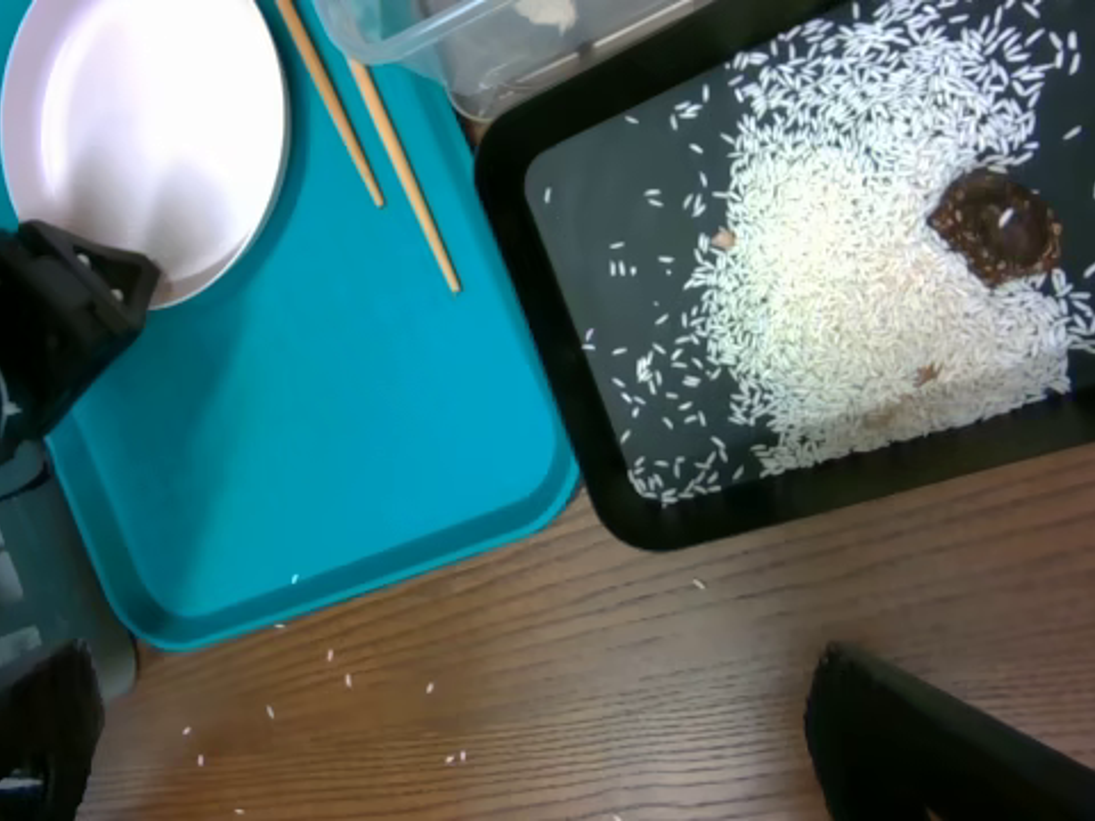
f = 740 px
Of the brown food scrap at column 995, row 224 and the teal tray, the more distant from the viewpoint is the teal tray.
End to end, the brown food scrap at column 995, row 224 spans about 43 millimetres.
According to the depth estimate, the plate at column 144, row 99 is 394 millimetres from the camera.
